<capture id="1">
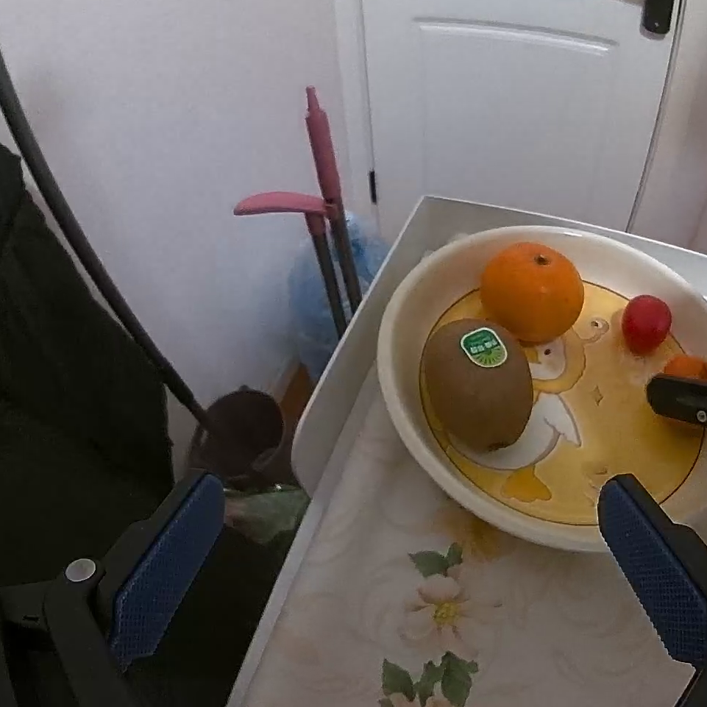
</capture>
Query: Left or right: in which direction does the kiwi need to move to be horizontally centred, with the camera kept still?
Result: left
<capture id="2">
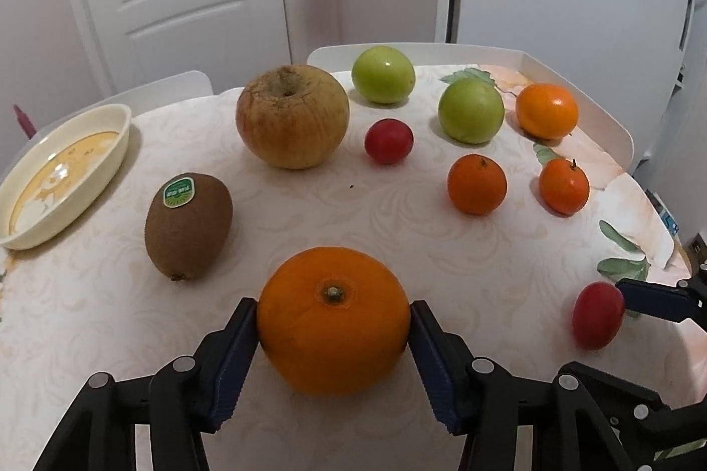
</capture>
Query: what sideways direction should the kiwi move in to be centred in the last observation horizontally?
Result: right
